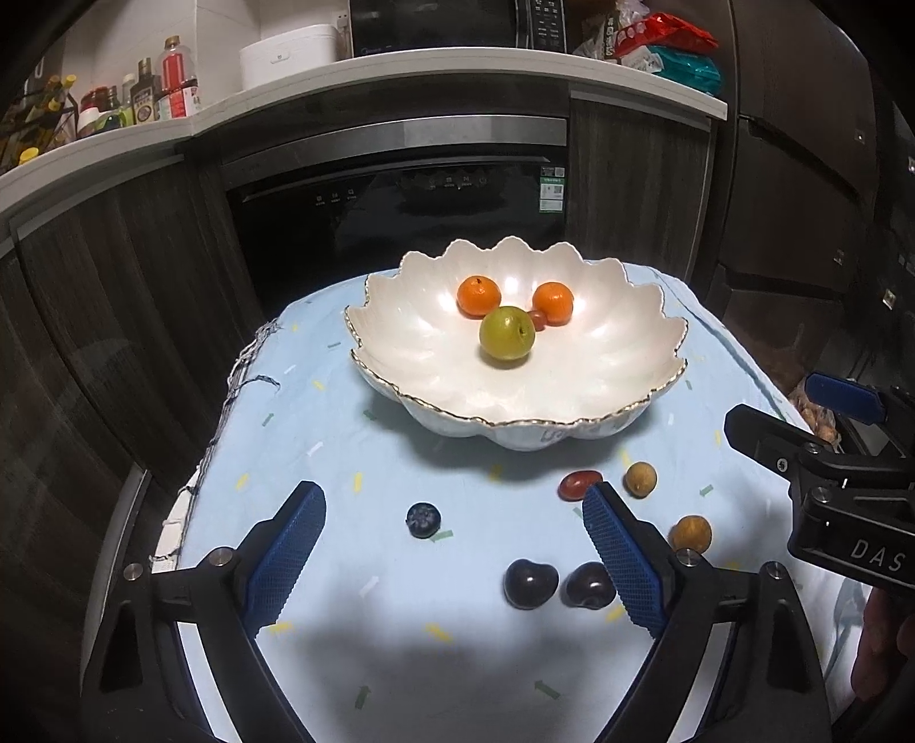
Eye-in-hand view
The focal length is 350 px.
how wide the blueberry near 424,519 is, in cm? 2.2
Checking: how far is the pale blue cloth near 319,411 from the dark cherry near 530,583, in cm? 21.5
Of the blueberry near 424,519 and the dark cherry near 530,583, which one is farther from the camera? blueberry
Depth to the pale blue cloth near 319,411, please. (Unit: cm) 28.3
